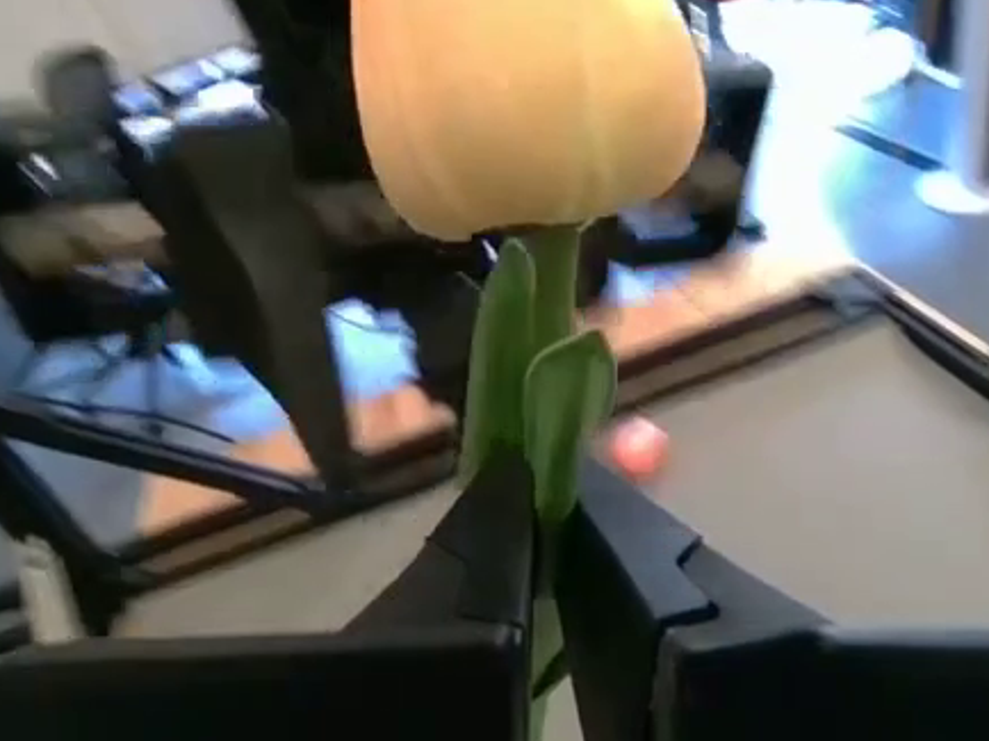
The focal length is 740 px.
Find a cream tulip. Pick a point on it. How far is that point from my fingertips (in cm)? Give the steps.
Where the fingertips would meet: pixel (558, 480), depth: about 10.9 cm
Cream tulip: pixel (529, 78), depth: about 8.1 cm
Ahead = object depth - fingertip depth = 8.1 - 10.9 = -2.8 cm
Right of the fingertips: about -0.6 cm
Down from the fingertips: about -4.9 cm
Straight-line distance = sqrt(ahead^2 + right^2 + down^2) = sqrt((-2.8)^2 + (-0.6)^2 + (-4.9)^2) = 5.7 cm
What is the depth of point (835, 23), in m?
3.307
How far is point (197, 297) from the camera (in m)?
0.156
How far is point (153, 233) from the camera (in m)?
0.165
